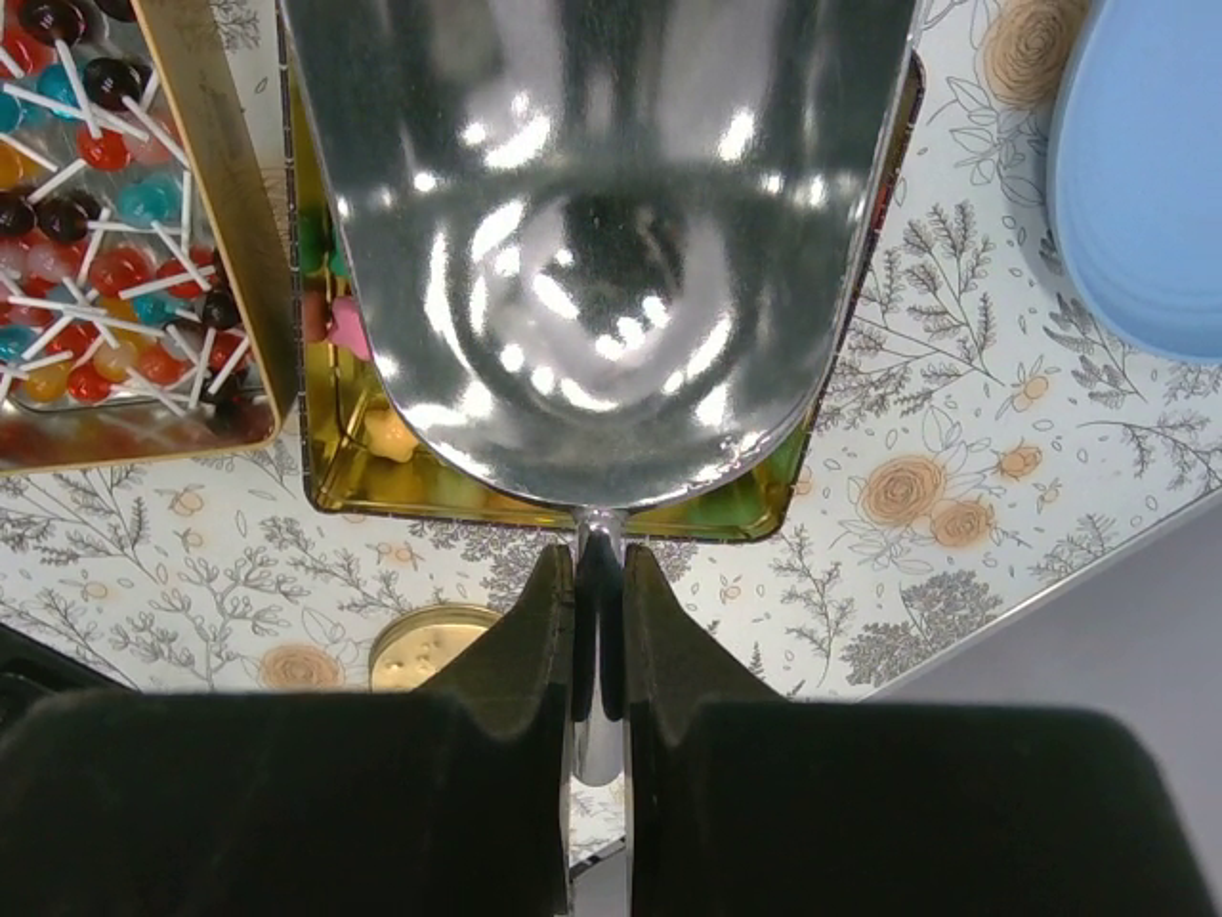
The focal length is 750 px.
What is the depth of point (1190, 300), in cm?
29.5
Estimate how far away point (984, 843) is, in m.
0.030
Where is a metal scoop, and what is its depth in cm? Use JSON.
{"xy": [600, 199], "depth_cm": 10.0}
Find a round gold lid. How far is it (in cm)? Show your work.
Position in the image: (417, 644)
Edges: (370, 681), (468, 605)
Apparent size = sqrt((468 - 370)^2 + (681 - 605)^2) = 124 px
Real size: about 6.2 cm
Depth = focal length * real size / apparent size = 750 * 6.2 / 124 = 37.5 cm
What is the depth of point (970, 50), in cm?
24.9
